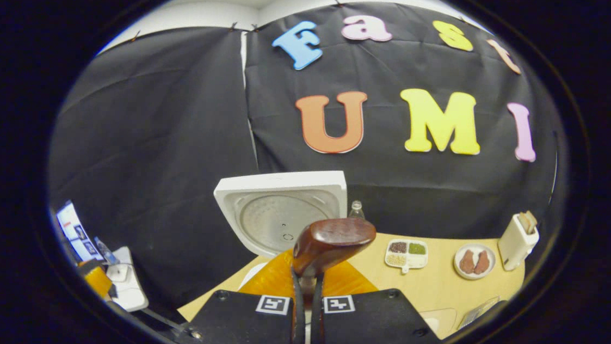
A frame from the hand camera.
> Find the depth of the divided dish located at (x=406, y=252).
504 millimeters
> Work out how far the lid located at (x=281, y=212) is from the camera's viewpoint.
296 millimeters
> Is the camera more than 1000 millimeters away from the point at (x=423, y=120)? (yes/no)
no
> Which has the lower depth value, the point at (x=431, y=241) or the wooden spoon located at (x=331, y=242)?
the wooden spoon located at (x=331, y=242)
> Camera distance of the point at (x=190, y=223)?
879 millimeters
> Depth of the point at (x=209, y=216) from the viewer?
863 millimeters
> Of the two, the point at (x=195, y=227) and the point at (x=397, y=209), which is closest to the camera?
the point at (x=397, y=209)
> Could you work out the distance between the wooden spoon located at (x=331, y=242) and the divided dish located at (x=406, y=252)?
648 millimeters
